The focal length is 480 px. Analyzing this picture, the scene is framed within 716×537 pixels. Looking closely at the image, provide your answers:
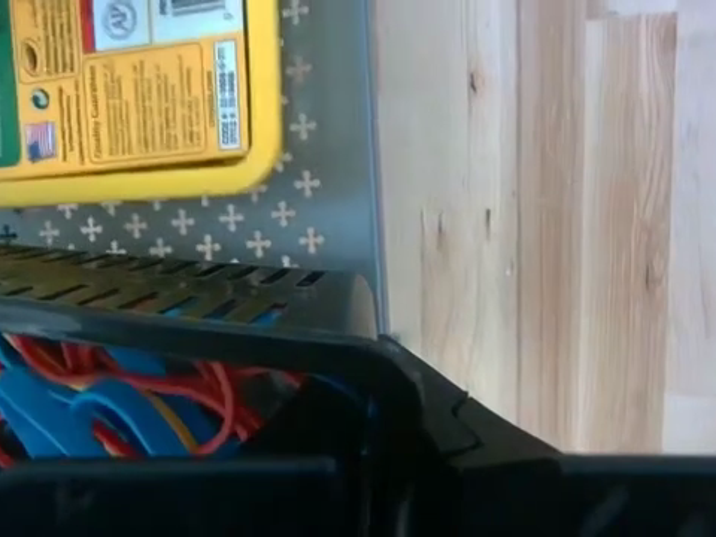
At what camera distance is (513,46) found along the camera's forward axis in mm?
275

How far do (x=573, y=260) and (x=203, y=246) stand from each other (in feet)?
0.70

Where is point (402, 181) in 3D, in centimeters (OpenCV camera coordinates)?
(2.5, -5.1, 28.7)

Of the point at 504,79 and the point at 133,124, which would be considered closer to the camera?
the point at 133,124

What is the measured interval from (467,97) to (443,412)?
24.6 centimetres

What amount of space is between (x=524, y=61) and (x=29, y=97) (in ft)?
0.80

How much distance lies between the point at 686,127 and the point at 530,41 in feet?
0.31

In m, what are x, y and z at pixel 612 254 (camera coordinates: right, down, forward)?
(0.139, -0.008, 0.275)

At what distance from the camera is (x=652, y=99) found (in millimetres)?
267

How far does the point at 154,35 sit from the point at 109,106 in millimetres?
24

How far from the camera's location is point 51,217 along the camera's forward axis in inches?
5.91

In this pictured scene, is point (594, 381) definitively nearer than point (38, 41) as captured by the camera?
No

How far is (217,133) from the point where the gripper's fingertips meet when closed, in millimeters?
74

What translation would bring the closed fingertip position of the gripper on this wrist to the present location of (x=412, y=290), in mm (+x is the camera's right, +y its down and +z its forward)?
(30, -7, 181)

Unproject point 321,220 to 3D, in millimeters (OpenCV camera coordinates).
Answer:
(-11, -14, 140)

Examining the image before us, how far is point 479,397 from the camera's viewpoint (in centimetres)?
29.0

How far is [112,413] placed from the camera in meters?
0.13

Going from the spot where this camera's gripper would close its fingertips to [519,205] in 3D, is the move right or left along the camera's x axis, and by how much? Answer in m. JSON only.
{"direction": "right", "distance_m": 0.089}

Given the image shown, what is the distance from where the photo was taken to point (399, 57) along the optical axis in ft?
0.93

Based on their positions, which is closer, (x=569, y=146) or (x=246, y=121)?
(x=246, y=121)

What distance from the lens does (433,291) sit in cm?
28.9

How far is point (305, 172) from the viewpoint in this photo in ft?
0.46

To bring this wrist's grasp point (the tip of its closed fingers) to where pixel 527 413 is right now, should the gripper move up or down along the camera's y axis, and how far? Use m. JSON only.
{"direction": "down", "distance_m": 0.065}

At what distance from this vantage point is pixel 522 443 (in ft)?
0.20

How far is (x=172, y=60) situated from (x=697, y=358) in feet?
0.97
